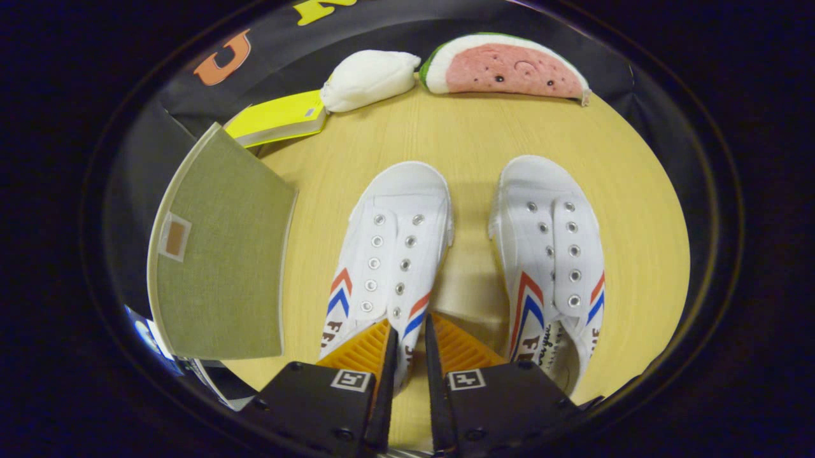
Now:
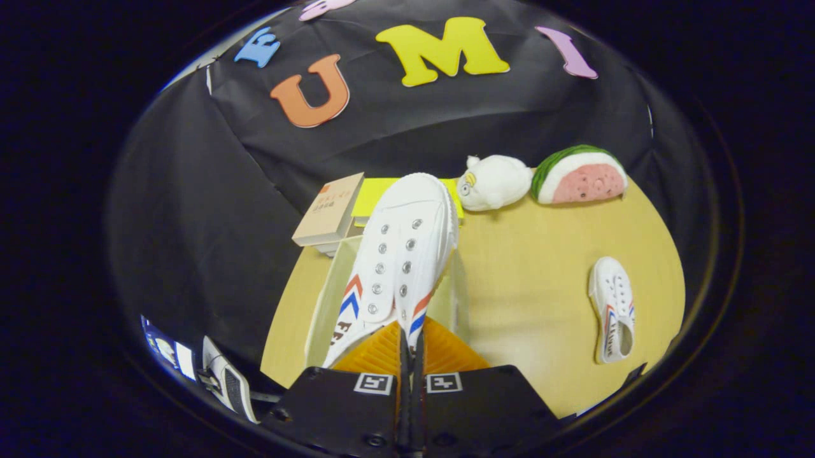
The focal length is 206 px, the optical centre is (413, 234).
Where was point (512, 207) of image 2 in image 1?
[392, 101]
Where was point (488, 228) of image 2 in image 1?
[352, 128]
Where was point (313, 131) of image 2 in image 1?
[221, 85]
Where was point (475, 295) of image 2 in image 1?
[294, 218]
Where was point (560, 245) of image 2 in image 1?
[447, 142]
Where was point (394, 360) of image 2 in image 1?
on the gripper
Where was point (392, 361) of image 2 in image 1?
on the gripper
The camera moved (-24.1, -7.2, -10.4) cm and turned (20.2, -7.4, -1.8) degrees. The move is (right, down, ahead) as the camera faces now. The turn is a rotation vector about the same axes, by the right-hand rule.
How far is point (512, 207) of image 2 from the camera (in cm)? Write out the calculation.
Same point in image 1: (392, 101)
Lens distortion: too large to triangulate
Estimated depth: about 47.7 cm
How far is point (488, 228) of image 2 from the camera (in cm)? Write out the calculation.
Same point in image 1: (352, 128)
Lens distortion: too large to triangulate
Estimated depth: about 45.9 cm
